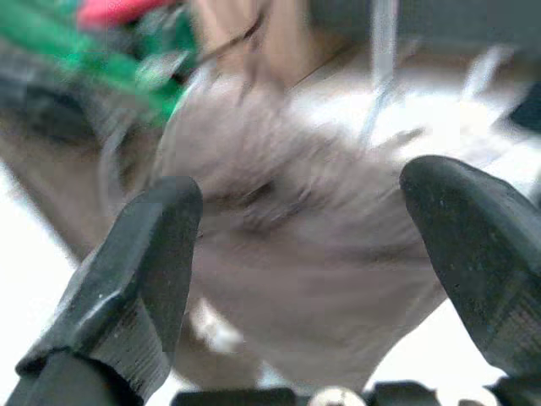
How far is the surface at [444, 221] from the surface at [154, 363]?
[A] 0.01 m [B] 0.04 m [C] 0.07 m [D] 0.02 m
C
Can you tell how far the surface at [488, 227] is from the camera?
[A] 0.07 m [B] 0.02 m [C] 0.04 m
A
Find the depth of the surface at [444, 221].
[A] 0.08 m [B] 0.16 m
A
Camera distance of the surface at [154, 363]?
[A] 0.07 m [B] 0.04 m
A
How far does the surface at [472, 259] lie from the point of view of this shot?
[A] 0.07 m [B] 0.01 m [C] 0.02 m [D] 0.04 m
A
From where this photo was taken, how far away is the surface at [134, 283]?
[A] 0.06 m [B] 0.15 m [C] 0.09 m [D] 0.23 m
A
Assess if the surface at [79, 393] is at a larger distance from the camera than the surface at [447, 254].
[A] Yes [B] No
B
